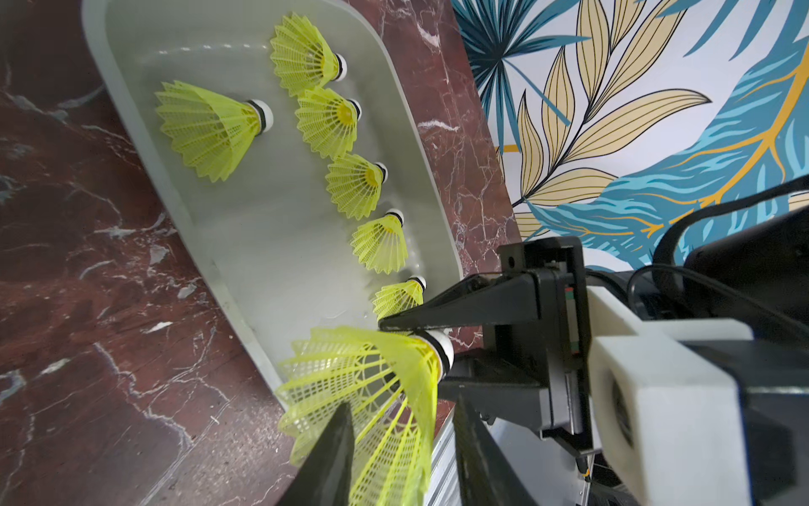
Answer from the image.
State the distance between the gripper fingertips and the stray shuttlecock at pixel (355, 178). Tell me briefly.
Straight-line range from the fingertips to the stray shuttlecock at pixel (355, 178): 10.8 inches.
